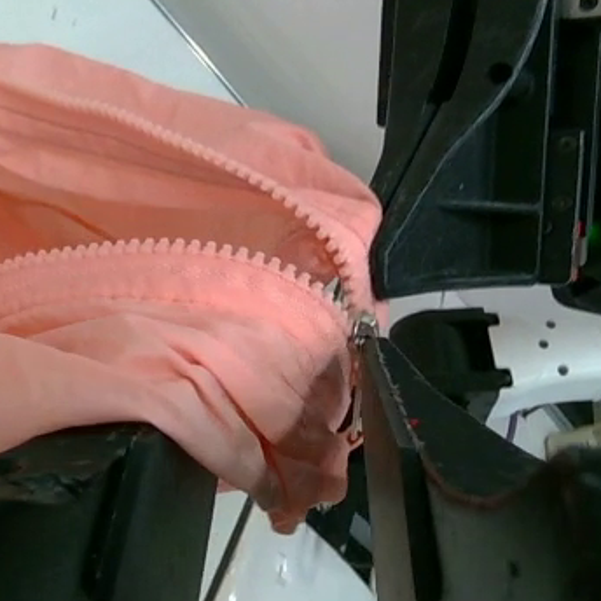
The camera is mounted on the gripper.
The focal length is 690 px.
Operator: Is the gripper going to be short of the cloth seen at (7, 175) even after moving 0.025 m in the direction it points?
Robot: Yes.
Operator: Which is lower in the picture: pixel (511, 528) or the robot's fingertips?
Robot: In the picture, pixel (511, 528) appears lower than the robot's fingertips.
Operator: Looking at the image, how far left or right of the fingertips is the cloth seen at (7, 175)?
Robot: From here, 0.082 m left.
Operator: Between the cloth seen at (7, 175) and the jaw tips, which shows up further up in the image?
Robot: In the image, the cloth seen at (7, 175) appears further up.
